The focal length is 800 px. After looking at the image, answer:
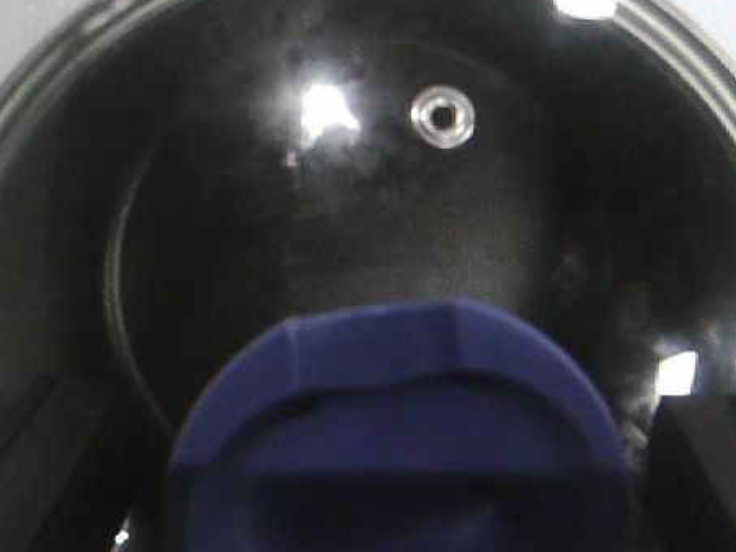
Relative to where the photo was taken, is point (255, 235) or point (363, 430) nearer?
point (363, 430)

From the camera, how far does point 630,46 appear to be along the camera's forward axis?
143 mm

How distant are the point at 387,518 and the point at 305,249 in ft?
0.425

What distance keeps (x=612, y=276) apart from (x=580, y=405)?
125 millimetres

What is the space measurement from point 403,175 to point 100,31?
10.5 centimetres

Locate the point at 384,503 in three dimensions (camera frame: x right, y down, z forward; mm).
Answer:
(2, 30, 107)

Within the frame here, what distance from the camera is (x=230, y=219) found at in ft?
0.740

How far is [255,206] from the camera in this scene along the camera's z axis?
0.225m

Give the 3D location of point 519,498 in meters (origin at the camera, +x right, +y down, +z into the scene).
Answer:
(0.020, 0.029, 0.106)

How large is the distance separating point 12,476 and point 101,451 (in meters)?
0.010

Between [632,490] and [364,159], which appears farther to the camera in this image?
[364,159]

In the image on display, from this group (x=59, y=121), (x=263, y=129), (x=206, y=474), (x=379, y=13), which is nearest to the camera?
(x=206, y=474)

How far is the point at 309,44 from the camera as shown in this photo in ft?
0.683

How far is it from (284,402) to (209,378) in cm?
13.5

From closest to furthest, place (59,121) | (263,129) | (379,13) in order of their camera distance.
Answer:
(59,121)
(379,13)
(263,129)

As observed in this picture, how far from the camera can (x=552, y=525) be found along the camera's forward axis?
10.7cm

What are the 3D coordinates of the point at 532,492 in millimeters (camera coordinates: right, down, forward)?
(22, 29, 106)

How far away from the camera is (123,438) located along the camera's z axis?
0.325 ft

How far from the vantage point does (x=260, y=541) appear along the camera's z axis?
4.13 inches

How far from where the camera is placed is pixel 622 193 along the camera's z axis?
21.1 centimetres

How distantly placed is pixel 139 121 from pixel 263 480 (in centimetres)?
12.3

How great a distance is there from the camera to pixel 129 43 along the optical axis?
0.455ft

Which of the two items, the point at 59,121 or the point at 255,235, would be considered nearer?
the point at 59,121
